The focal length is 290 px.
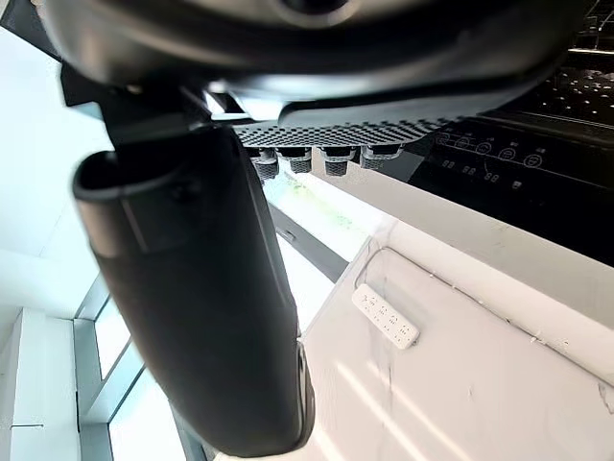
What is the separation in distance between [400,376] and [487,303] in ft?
0.966

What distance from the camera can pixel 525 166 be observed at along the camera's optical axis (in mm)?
268

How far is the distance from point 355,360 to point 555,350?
0.476 m

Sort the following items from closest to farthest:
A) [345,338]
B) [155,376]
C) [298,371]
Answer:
[155,376] → [298,371] → [345,338]

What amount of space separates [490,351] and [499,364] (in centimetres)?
3.0

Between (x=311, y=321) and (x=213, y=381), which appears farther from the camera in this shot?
(x=311, y=321)

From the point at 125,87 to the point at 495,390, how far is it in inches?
32.04

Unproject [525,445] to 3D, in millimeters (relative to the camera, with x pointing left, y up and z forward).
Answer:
(-424, -417, 574)

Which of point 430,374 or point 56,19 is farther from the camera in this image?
point 430,374

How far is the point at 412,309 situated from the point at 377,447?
35.6cm

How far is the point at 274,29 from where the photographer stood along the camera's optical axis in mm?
41

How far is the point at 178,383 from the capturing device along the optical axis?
0.199 ft

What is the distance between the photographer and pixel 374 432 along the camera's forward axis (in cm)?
75.8

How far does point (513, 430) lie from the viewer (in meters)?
0.593

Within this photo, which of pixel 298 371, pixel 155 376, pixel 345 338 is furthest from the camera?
pixel 345 338

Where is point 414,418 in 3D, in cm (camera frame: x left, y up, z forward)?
(-25.0, -44.6, 71.3)

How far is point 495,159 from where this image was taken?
0.933 ft

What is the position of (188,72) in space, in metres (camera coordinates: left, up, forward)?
(0.019, 0.025, 0.046)

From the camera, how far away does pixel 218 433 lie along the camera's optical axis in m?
0.072

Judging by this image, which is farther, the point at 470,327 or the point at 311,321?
the point at 311,321

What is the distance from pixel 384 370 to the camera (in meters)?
0.798

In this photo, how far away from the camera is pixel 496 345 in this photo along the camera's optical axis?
66.2cm

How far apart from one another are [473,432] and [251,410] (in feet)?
2.544
